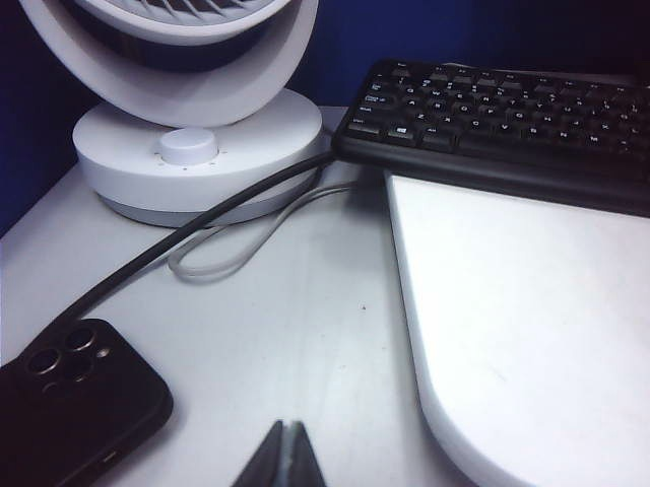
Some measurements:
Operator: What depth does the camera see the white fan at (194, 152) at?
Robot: 332 mm.
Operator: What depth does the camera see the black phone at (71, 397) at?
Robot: 197 mm.
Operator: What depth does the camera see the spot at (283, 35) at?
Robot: 375 mm.
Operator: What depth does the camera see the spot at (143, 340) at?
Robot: 263 mm.
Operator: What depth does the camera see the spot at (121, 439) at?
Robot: 184 mm.
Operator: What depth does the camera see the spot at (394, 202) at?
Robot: 289 mm.
